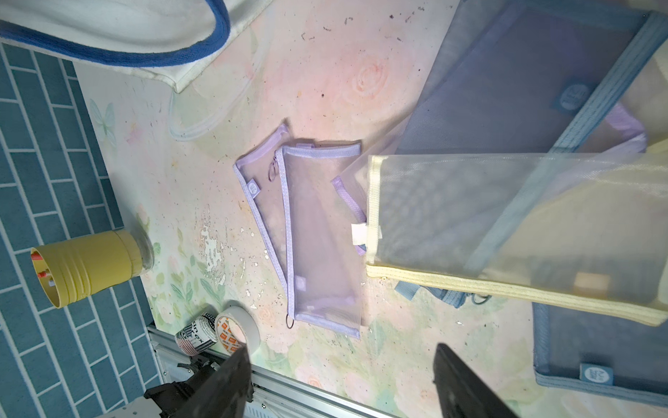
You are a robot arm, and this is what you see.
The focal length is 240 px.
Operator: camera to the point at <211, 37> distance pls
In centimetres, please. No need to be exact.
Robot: 25 cm
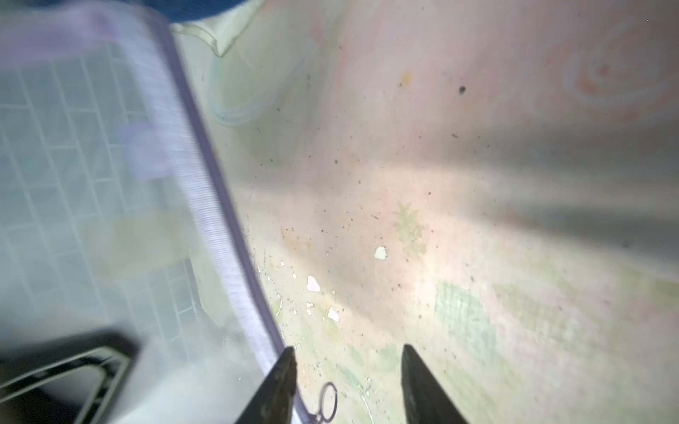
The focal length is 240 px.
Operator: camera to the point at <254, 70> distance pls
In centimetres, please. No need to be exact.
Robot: 23 cm
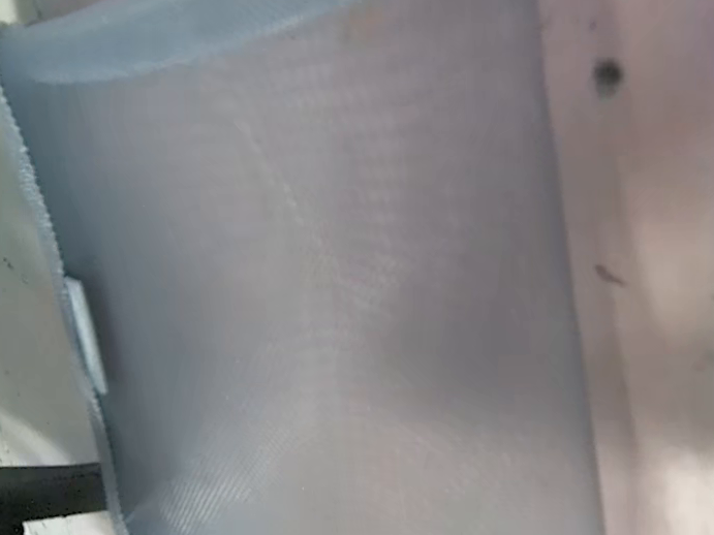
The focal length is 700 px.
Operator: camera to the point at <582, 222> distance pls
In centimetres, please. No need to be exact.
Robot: 8 cm
